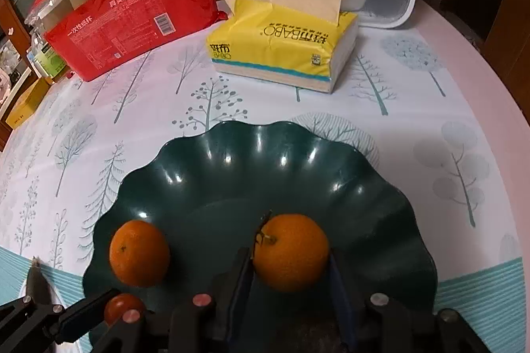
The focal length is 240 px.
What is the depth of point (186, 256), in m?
0.152
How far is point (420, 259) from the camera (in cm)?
11.8
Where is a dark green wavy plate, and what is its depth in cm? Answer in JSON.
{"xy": [208, 187], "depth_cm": 16.9}
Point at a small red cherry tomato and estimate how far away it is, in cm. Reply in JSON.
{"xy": [120, 303], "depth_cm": 10.9}
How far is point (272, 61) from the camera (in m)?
0.196
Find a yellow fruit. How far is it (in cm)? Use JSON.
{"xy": [291, 251], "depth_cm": 10.4}
